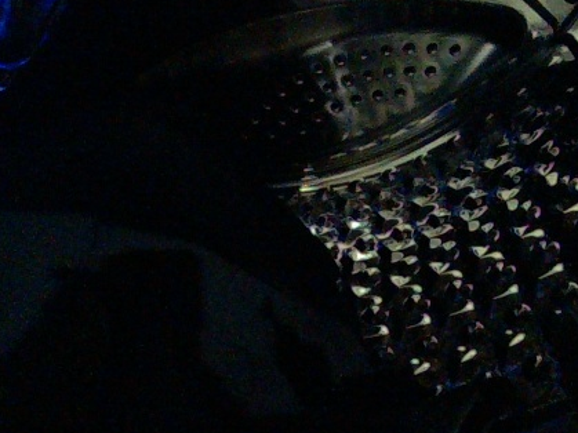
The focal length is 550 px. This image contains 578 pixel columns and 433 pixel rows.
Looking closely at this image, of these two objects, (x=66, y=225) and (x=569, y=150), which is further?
(x=569, y=150)

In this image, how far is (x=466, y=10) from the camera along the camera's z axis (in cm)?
40.4

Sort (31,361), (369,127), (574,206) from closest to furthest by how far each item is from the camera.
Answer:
(31,361), (574,206), (369,127)

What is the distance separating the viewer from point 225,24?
1.301ft

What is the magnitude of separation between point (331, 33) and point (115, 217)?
0.785ft

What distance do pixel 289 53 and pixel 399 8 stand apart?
8.7 centimetres

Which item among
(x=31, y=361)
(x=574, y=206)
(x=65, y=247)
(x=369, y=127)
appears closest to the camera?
(x=31, y=361)

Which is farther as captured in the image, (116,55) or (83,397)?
(116,55)

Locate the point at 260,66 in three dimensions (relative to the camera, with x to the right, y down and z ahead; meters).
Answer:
(-0.023, -0.117, 0.432)

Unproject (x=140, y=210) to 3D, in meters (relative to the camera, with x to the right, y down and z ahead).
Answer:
(-0.073, -0.003, 0.269)

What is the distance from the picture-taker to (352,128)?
0.48m

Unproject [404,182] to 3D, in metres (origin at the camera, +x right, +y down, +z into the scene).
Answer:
(0.095, -0.028, 0.454)

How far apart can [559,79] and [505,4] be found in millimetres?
67

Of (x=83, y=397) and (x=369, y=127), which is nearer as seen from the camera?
(x=83, y=397)

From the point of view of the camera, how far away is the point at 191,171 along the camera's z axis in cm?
29.4

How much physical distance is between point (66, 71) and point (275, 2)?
0.17 m

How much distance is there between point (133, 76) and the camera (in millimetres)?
424

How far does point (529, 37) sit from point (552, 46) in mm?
18

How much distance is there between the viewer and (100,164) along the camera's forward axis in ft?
0.86

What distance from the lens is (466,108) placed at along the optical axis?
44.8 cm

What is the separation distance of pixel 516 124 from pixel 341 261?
0.16 metres

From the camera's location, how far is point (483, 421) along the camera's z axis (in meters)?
0.19

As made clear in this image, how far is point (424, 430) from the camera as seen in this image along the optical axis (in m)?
0.20
